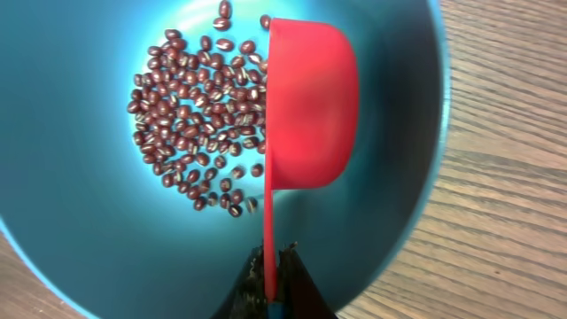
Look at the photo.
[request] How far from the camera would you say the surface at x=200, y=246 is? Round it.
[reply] Roughly 0.15 m
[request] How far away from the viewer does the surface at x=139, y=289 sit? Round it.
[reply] Roughly 0.12 m
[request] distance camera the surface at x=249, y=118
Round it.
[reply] Roughly 0.17 m
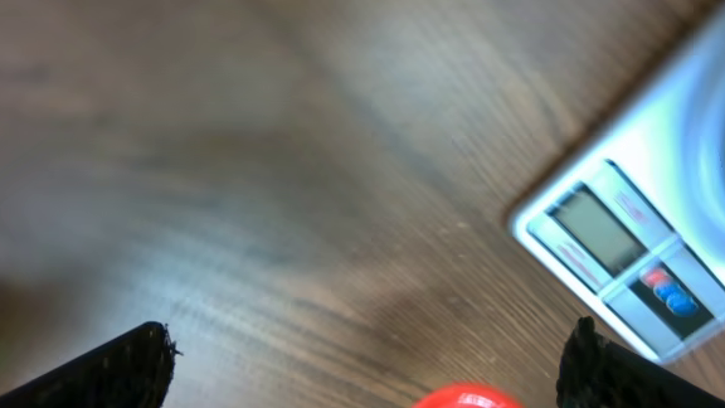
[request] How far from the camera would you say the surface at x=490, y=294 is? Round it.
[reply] Roughly 0.25 m
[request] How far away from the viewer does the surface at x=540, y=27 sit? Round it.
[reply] Roughly 0.20 m
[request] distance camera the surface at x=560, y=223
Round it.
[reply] Roughly 0.22 m
